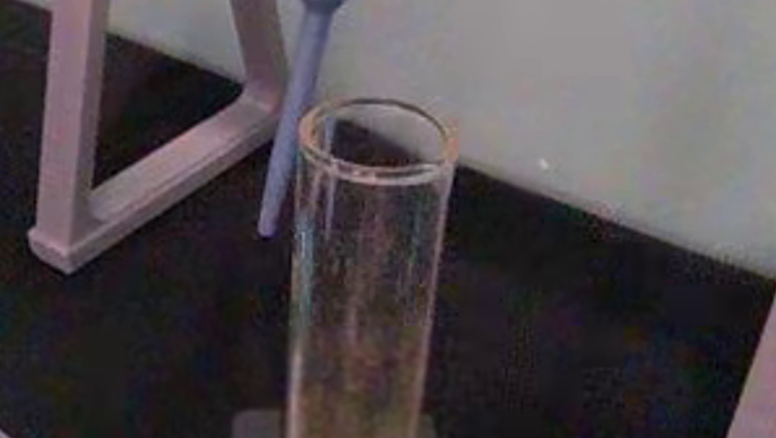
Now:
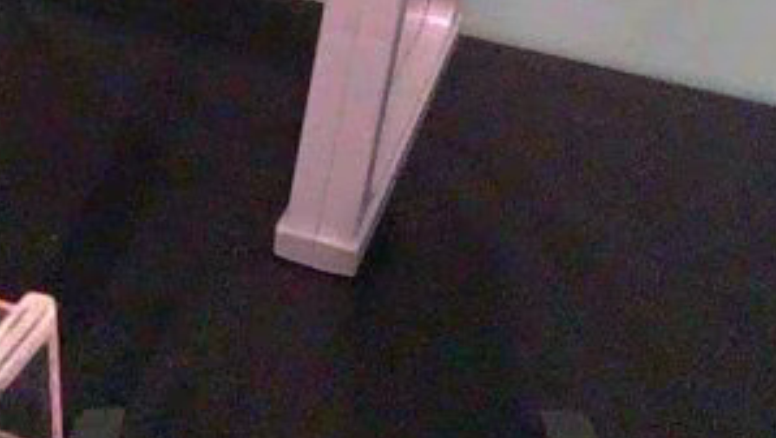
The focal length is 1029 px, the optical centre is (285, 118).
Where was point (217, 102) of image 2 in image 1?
[608, 388]
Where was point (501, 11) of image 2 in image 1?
out of view
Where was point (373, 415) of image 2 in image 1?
out of view
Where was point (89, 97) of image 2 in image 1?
[483, 367]
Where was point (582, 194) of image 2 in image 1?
out of view
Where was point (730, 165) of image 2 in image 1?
out of view
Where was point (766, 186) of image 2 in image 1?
out of view
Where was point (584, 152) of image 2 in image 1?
out of view
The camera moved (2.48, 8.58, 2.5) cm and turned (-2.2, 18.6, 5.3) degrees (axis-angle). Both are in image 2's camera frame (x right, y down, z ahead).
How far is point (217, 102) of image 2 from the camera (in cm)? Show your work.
In image 1: (608, 388)
Lens distortion: small
Corrected for the turn = (608, 388) rotated by (2.2, -18.6, -5.3) degrees = (283, 320)
Shift in y = 320 − 102 = 218 px
Pixels from centre = 320 − 118 = 202 px
Depth = (focal length × move down − pixels from centre × move ahead) / shift = (1029 × 8.58 − 202 × 2.5) / 218 = (8828.82 − 505) / 218 = 8323.82 / 218 = 38.2 cm
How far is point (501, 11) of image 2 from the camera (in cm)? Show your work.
In image 1: out of view, so can't triangulate
Depth by eye ≈ 44.1 cm
